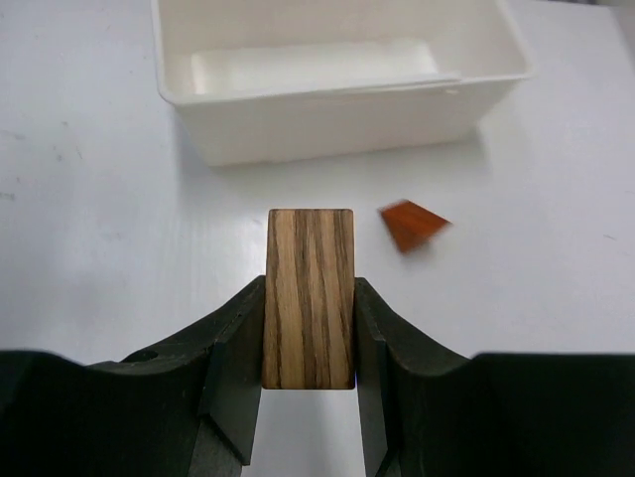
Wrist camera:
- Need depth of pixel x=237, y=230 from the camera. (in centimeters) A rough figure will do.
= 31
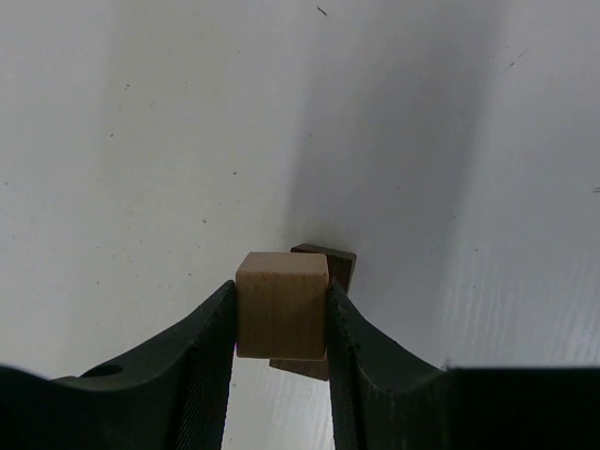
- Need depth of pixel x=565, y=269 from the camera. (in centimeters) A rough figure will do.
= 21
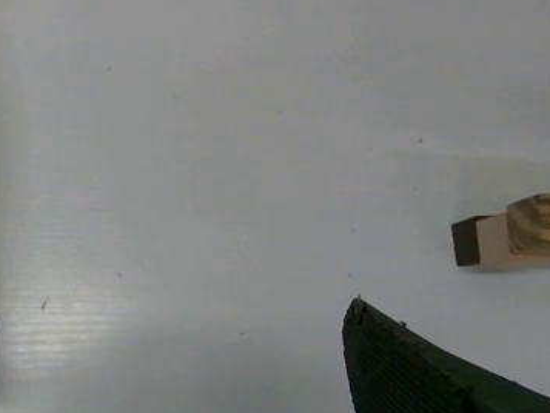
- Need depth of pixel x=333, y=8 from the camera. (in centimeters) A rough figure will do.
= 46
